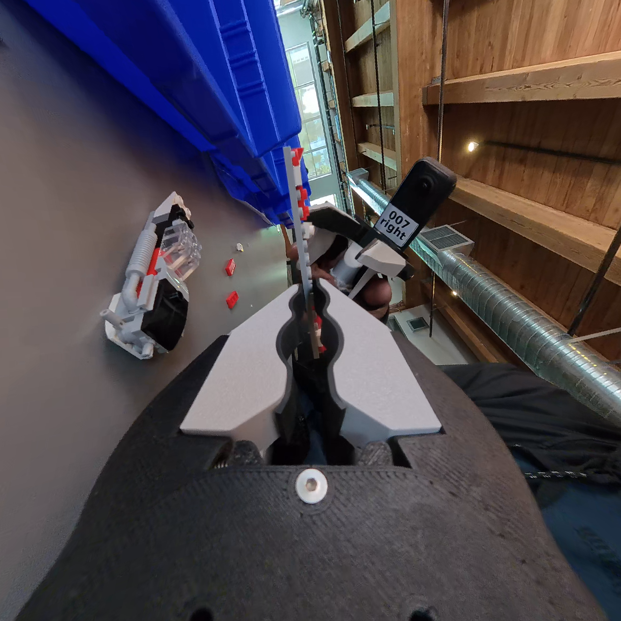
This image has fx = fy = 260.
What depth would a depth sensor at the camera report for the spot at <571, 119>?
About 2.40 meters
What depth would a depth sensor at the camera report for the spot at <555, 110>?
About 2.52 meters
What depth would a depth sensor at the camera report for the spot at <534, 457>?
About 0.29 meters
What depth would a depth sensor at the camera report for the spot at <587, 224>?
About 2.45 meters
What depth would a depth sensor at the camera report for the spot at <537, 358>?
About 2.31 meters
